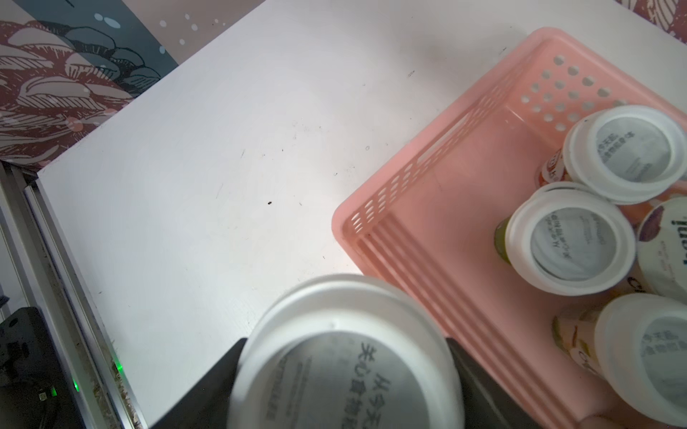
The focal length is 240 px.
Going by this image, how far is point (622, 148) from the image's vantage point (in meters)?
0.18

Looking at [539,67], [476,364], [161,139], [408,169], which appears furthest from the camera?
[161,139]

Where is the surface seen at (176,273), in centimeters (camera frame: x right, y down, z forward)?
(-18.4, 6.3, 26.5)

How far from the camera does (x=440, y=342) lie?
0.236 ft

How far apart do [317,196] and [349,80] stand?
14.7 cm

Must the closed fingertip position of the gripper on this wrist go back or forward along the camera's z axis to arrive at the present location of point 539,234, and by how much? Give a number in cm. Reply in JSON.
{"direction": "forward", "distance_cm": 7.7}

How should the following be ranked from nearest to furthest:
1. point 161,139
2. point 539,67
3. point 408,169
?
point 408,169, point 539,67, point 161,139

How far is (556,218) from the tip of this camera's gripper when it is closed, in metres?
0.17

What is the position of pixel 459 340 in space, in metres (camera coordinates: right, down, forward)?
(0.108, 0.112, 0.225)

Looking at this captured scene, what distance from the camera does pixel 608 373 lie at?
15.6 cm

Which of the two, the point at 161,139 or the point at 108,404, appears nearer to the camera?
the point at 108,404

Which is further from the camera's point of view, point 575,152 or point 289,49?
point 289,49

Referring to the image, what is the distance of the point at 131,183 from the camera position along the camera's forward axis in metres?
0.30

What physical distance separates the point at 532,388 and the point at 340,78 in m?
0.36

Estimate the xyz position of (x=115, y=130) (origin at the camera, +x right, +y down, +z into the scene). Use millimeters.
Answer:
(-303, -101, 318)

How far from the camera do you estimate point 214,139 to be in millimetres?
302

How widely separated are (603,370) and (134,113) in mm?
534

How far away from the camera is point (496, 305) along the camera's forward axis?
23.0 cm

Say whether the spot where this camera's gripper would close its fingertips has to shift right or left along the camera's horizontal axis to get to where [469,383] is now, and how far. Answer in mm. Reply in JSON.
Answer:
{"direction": "right", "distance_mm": 37}

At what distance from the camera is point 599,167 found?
0.18 m

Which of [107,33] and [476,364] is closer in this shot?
[476,364]

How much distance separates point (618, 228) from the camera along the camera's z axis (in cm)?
16.0

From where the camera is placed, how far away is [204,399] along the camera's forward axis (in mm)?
64

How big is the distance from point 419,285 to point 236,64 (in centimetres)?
34.9

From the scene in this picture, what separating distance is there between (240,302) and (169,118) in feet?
0.81

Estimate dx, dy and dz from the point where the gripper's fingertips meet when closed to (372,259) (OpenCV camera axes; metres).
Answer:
(0.029, -0.006, 0.152)

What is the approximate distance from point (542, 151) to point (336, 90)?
242 mm
